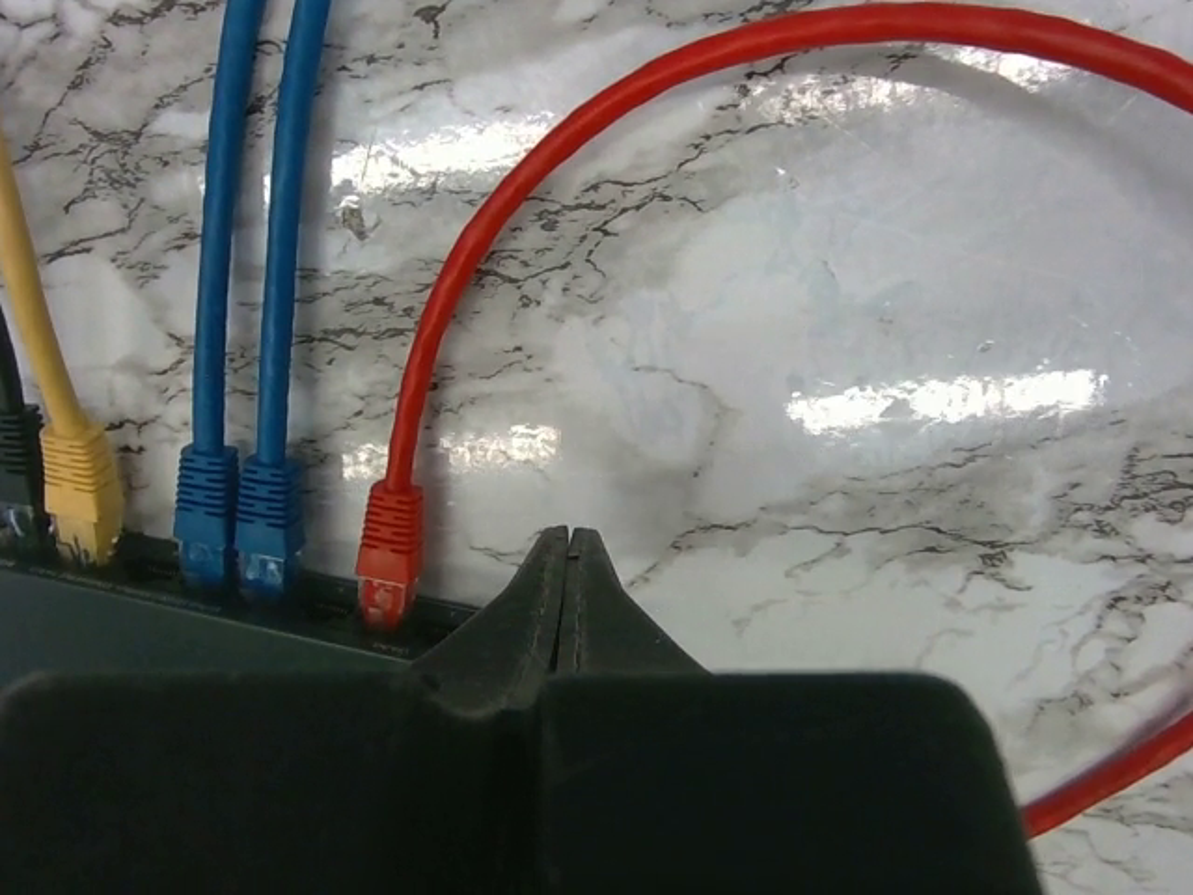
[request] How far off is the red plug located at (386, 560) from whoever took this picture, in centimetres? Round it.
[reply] About 16 centimetres.
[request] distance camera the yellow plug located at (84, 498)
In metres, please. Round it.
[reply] 0.17 metres, roughly.
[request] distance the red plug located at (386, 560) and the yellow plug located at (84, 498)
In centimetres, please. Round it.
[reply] Around 7 centimetres, point to point.
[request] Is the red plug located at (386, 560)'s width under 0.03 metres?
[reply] Yes
